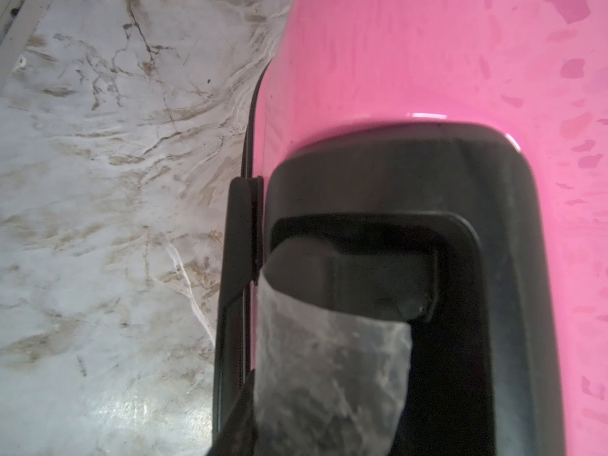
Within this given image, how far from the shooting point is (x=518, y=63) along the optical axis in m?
0.07

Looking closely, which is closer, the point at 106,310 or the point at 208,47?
the point at 106,310

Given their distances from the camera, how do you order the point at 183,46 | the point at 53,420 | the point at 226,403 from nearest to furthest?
1. the point at 226,403
2. the point at 53,420
3. the point at 183,46

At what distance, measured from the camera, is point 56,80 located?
22.3 cm

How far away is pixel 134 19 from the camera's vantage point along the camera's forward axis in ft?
0.80

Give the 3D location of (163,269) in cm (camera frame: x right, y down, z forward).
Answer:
(-12.9, 3.7, 23.8)

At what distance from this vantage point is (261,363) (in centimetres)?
6.1

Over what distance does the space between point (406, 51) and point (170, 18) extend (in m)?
0.29

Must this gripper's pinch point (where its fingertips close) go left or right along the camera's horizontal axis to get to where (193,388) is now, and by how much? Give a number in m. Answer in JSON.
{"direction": "left", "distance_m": 0.106}

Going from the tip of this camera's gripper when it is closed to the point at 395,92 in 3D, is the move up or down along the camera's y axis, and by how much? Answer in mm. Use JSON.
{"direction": "up", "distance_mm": 84}

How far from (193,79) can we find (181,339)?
234 millimetres

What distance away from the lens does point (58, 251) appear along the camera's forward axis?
21.5 cm

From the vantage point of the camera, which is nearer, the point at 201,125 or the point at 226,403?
the point at 226,403

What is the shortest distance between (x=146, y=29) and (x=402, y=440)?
33.7cm

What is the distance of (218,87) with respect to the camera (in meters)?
0.26

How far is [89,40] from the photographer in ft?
0.76

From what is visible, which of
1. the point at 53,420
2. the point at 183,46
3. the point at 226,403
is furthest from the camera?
the point at 183,46

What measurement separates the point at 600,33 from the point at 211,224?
0.840 feet

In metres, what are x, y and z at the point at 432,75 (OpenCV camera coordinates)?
(0.032, -0.035, 0.063)

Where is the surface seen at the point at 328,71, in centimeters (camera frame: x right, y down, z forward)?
(0.6, -3.8, 6.8)

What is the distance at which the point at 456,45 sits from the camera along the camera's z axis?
64 mm

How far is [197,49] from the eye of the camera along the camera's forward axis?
0.26 m

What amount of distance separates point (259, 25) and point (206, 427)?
387mm

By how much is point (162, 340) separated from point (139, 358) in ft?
0.07

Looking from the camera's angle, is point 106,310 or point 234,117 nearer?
point 106,310

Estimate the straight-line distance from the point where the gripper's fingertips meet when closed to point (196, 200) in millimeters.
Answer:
205

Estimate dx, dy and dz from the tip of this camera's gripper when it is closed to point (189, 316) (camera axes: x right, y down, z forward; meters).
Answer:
(-0.110, 0.025, 0.148)
